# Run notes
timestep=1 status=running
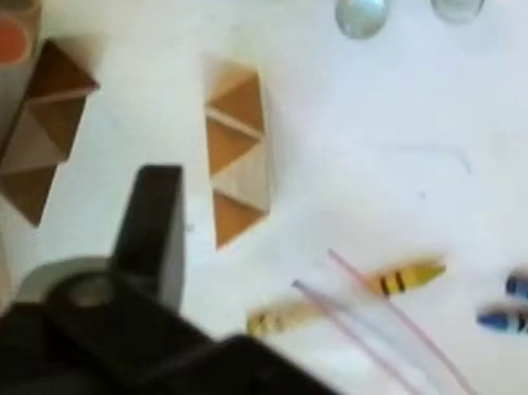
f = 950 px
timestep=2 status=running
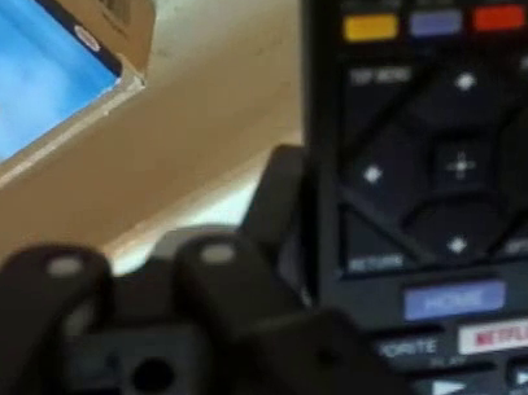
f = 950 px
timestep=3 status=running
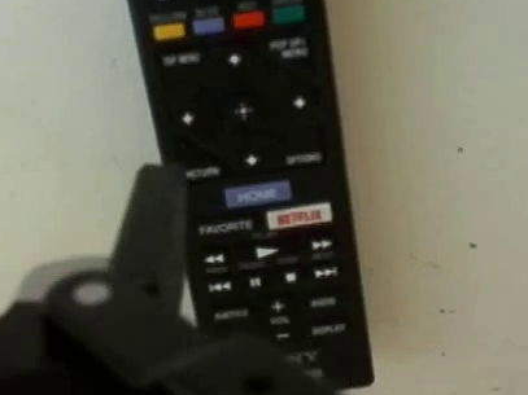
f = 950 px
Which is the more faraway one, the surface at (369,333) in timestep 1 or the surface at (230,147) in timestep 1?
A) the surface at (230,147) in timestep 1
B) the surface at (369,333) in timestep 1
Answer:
B
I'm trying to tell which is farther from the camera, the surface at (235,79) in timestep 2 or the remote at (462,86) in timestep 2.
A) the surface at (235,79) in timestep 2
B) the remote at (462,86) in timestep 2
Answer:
A
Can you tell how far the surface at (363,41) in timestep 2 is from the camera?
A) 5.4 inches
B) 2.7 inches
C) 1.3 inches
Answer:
A
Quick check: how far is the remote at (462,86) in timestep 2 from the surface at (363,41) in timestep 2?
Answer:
0.7 inches
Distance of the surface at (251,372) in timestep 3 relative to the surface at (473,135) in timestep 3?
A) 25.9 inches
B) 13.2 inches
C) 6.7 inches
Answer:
C
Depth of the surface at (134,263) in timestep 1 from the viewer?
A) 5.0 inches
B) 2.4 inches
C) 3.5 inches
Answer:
A
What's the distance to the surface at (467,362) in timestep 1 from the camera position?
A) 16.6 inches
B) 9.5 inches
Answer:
A
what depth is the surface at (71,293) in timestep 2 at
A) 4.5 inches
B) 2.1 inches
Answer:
A
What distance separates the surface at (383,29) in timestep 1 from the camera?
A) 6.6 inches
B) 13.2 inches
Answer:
B
